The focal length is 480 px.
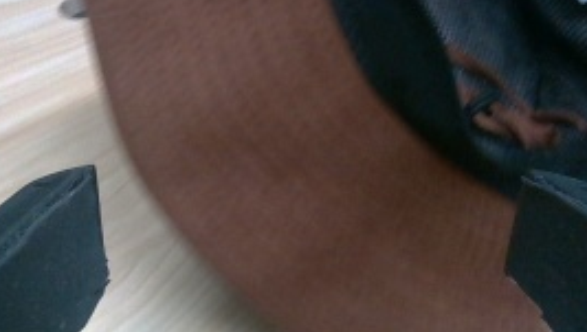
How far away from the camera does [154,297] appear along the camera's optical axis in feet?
0.752

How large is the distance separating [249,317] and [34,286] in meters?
0.167

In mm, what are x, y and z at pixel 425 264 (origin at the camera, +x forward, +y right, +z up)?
(192, 52, -39)

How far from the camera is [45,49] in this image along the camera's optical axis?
37.5 centimetres

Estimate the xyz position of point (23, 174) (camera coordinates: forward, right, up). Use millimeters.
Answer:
(280, -165, -5)

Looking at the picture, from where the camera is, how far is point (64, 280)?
0.253 ft

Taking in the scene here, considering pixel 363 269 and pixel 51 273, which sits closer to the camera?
pixel 51 273

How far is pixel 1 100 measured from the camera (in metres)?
0.327

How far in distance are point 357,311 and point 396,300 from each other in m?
0.016

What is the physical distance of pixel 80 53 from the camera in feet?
1.225

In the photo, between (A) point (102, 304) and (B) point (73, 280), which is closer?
(B) point (73, 280)

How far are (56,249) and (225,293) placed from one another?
0.548ft

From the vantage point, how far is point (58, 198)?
77 mm

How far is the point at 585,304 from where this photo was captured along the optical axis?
0.078m

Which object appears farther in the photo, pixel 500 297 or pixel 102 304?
pixel 102 304

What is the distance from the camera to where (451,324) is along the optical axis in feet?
0.624

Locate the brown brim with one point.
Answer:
[280, 185]
